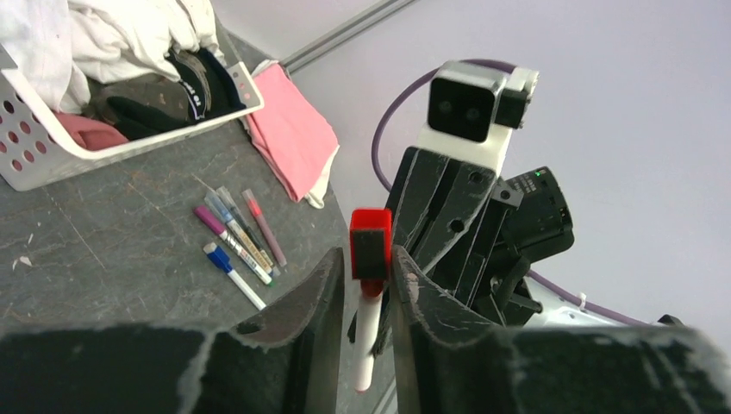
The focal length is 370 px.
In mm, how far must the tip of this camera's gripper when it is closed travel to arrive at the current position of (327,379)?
56

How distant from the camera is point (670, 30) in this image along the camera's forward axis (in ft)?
2.127

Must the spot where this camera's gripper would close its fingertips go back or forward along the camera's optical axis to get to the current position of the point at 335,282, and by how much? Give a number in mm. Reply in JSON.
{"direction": "back", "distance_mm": 29}

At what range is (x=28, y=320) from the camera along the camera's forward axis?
252 mm

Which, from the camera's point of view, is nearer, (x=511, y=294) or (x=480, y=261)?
(x=480, y=261)

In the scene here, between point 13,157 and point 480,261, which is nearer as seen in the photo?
point 480,261

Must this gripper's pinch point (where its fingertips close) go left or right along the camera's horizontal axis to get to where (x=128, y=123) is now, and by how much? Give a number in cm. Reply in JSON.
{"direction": "left", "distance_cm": 17.7}

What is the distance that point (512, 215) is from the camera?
0.289 m

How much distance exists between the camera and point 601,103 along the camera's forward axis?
689 mm

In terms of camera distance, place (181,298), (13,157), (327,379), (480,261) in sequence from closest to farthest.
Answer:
(327,379), (480,261), (13,157), (181,298)

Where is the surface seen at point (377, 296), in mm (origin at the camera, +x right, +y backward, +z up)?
(3, -144, -34)

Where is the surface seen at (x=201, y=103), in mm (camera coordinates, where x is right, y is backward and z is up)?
(-176, -383, 108)

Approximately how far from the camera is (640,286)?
26.81 inches

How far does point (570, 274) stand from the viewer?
71.8cm

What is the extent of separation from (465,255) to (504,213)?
40 mm

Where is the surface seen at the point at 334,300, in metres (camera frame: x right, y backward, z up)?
(-0.012, -0.118, -0.029)

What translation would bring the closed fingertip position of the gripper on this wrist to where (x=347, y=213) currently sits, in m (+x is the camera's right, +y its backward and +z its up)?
(-0.051, -0.696, 0.007)

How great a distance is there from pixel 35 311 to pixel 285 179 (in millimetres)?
392

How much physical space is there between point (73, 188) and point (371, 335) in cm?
30.4

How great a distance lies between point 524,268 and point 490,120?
14.3 centimetres

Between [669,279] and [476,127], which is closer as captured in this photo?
[476,127]

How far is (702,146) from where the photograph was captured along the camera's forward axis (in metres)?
0.642

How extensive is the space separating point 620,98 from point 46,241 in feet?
2.755

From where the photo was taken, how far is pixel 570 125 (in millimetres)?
708

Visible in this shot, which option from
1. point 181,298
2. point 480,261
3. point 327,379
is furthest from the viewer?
point 181,298

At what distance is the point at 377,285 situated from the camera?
0.450 ft
